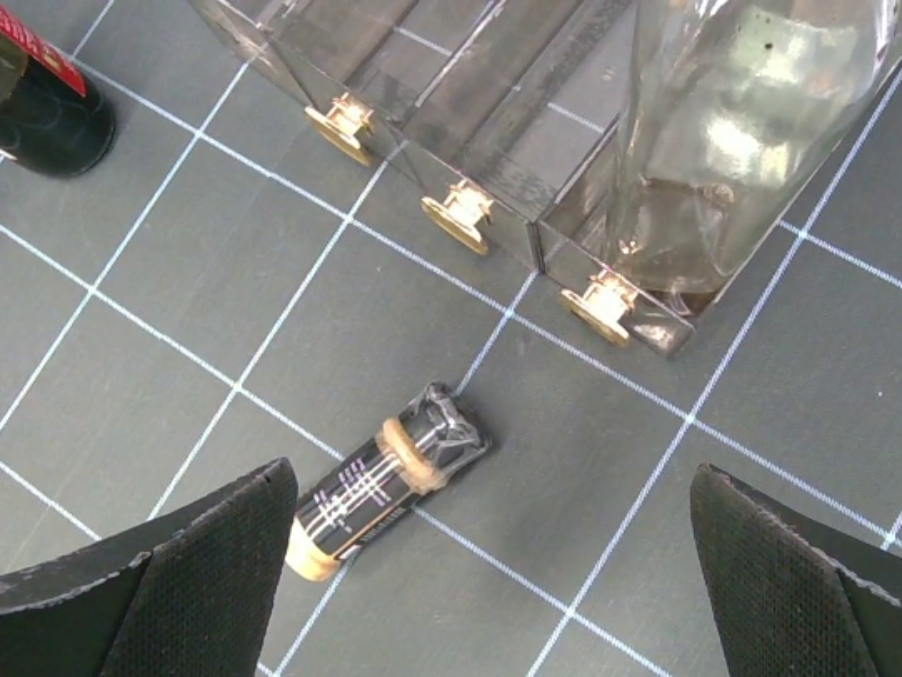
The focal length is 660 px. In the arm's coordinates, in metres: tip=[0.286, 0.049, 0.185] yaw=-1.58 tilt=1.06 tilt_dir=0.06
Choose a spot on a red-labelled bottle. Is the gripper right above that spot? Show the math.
Red-labelled bottle: pixel (35, 109)
Going straight down, the gripper lands at: (538, 502)
Offset right in the image: about -0.255 m
Offset up in the image: about 0.197 m
Image right, in the arm's axes = (cos(yaw), sin(yaw)) = (cos(-1.58), sin(-1.58)) = (-0.009, -1.000)
Image up, in the arm's axes = (-sin(yaw), cos(yaw)) = (1.000, -0.009)
Move = offset right * image right + offset up * image up = -0.255 * (-0.009, -1.000) + 0.197 * (1.000, -0.009) = (0.199, 0.253) m
New position = tip + move = (0.286, 0.049) + (0.199, 0.253) = (0.485, 0.302) m
Distance to move = sqrt(0.199^2 + 0.253^2) = 0.322 m
Lined up (within 0.02 m)? 0.322 >= 0.02, so no
